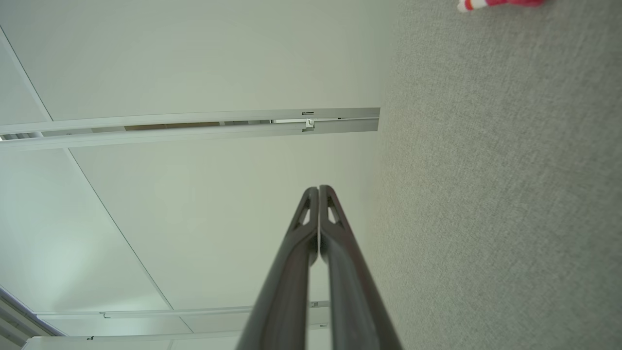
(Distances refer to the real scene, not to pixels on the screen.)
Euclidean distance the spot at (289, 106) to the spot at (459, 169): 576 mm.
the spot at (60, 104) behind the spot at (459, 169) (depth): 462 mm.
the spot at (396, 243) distance from lens: 330 mm.
Distance (the spot at (60, 104), the spot at (464, 207)): 993 mm.
